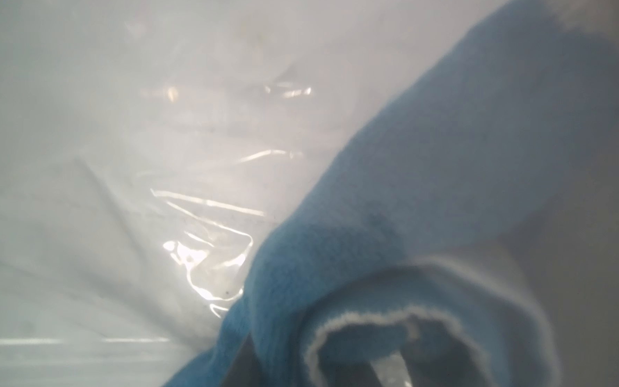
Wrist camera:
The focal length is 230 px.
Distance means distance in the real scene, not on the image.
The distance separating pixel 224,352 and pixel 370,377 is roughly three inches.
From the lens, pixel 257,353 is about three inches away.
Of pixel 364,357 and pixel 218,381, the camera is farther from pixel 218,381.
